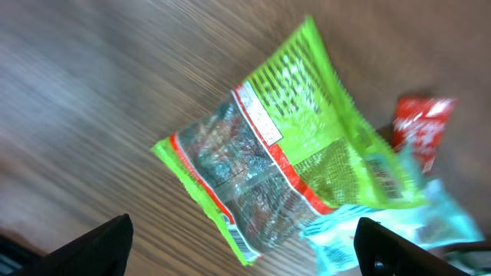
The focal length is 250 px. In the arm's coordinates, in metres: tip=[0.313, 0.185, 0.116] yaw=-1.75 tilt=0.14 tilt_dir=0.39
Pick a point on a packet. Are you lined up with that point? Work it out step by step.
Packet: at (422, 113)
Spot straight below the gripper: (254, 132)
Gap right in the picture ≈ 0.128 m
Gap up in the picture ≈ 0.022 m
Picture right, in the arm's axes = (cos(yaw), sin(yaw)) = (cos(-1.75), sin(-1.75)) = (-0.178, -0.984)
Picture up, in the arm's axes = (-sin(yaw), cos(yaw)) = (0.984, -0.178)
Move = gap right × picture right + gap up × picture up = 0.128 × (-0.178, -0.984) + 0.022 × (0.984, -0.178) = (-0.001, -0.130) m
Goal = tip + move = (0.313, 0.185) + (-0.001, -0.130) = (0.312, 0.055) m
Length of the move = √((-0.001)² + (-0.130)²) = 0.130 m
Lined up (within 0.02 m)? 0.130 ≥ 0.02, so no
